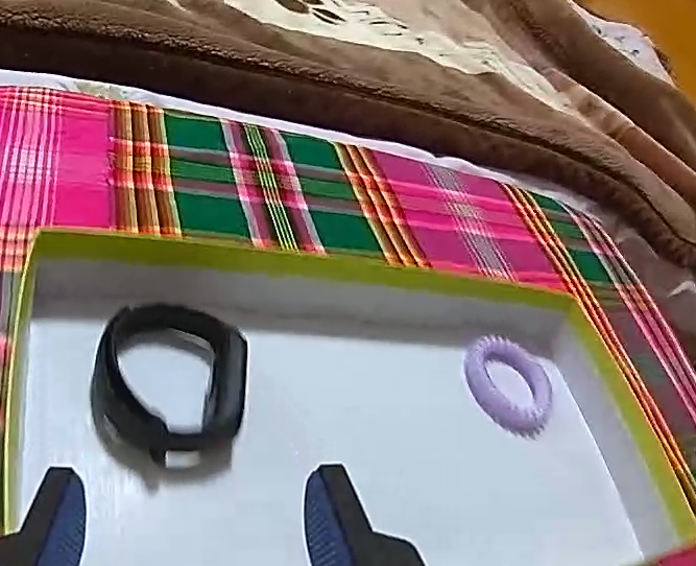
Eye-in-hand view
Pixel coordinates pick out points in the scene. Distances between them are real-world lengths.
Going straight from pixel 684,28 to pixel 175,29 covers 149.1 cm.
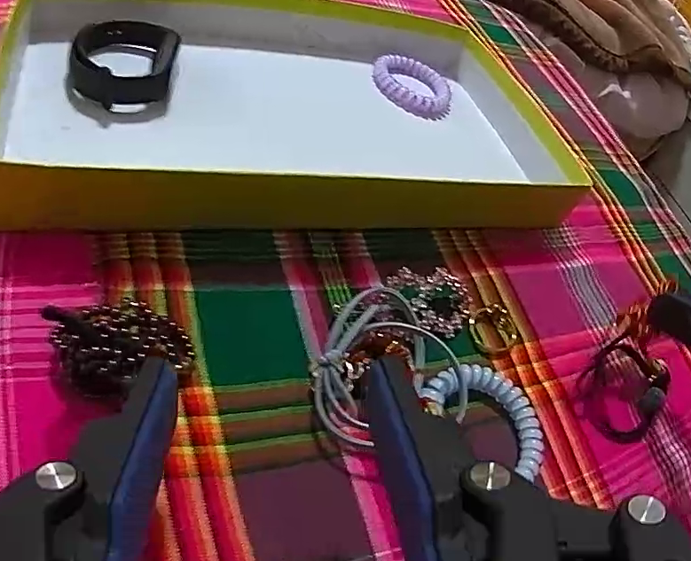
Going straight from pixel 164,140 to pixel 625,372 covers 24.2 cm.
